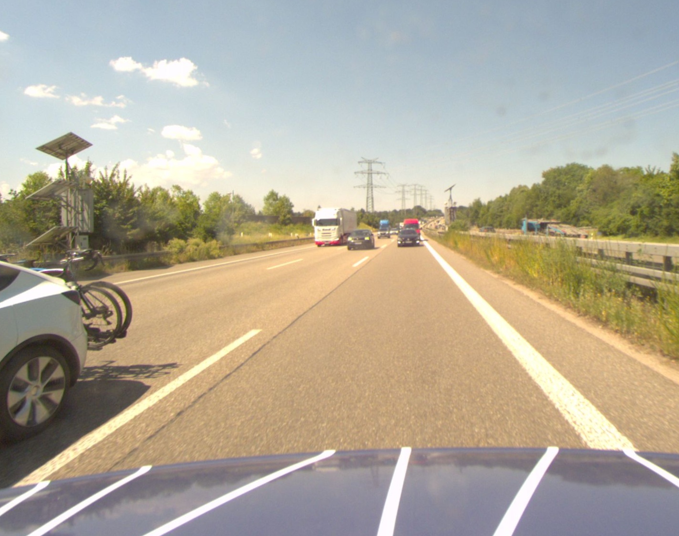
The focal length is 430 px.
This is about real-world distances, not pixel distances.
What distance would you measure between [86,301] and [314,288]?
26.3 ft

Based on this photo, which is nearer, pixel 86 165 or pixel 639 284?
pixel 639 284

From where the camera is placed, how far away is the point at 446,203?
159 ft

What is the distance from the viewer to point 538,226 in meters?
54.4

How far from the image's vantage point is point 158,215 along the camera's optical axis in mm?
33160

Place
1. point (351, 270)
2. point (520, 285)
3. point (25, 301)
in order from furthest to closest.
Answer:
point (351, 270), point (520, 285), point (25, 301)

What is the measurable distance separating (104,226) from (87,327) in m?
24.8

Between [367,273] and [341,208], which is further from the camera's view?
[341,208]

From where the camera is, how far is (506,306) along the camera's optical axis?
862cm

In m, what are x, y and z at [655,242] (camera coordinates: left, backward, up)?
(-29.66, -36.30, 2.22)

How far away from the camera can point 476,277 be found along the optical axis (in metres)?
13.4

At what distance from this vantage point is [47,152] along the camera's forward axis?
21.5m

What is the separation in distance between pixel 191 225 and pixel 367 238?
14616 mm

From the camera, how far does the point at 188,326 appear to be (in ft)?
28.5

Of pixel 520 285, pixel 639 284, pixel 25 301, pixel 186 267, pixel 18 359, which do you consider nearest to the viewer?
pixel 18 359

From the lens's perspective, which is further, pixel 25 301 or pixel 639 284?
pixel 639 284

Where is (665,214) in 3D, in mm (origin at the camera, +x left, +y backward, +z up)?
(-33922, -39797, 5434)

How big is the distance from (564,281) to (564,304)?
4.63ft

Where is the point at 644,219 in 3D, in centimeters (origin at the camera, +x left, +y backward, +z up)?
(-3506, -4436, 544)

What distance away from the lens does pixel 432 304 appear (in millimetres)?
9292

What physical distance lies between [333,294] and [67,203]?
16782 mm

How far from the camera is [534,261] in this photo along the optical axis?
9.81 metres

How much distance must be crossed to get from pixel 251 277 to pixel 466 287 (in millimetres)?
8530
